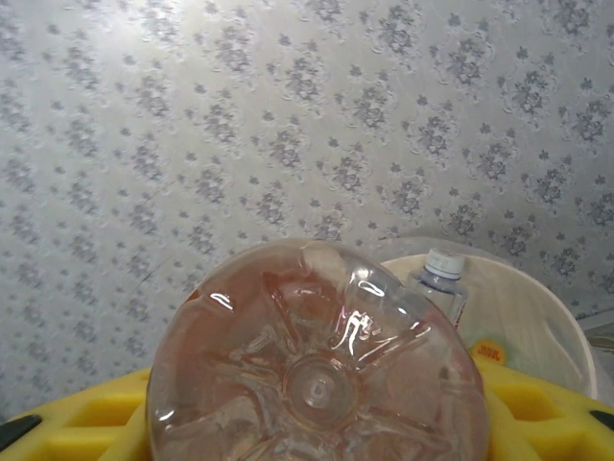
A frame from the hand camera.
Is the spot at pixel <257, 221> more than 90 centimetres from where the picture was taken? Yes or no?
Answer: no
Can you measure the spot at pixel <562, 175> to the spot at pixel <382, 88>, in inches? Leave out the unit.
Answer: 10.3
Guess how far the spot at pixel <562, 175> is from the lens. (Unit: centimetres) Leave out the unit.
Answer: 47.9
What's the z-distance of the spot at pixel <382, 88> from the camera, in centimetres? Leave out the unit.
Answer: 44.0
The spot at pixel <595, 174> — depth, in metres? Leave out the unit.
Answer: 0.476
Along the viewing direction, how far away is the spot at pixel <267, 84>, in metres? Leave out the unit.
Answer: 0.443
